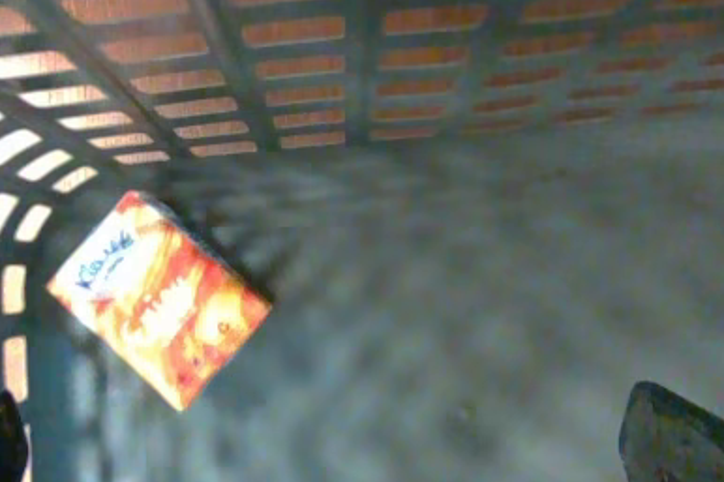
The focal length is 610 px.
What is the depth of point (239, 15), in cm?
14.7
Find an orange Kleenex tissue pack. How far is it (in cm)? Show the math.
Position in the image: (145, 286)
Edges: (90, 235), (228, 360)
Size in the image = √((228 − 90)² + (360 − 235)²) = 186 px
Actual size ≈ 7.4 cm
Distance from the camera = focal length × actual size ÷ size in the image = 610 × 7.4 ÷ 186 = 24.3 cm
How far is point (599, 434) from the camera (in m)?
0.257
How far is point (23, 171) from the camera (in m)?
0.220
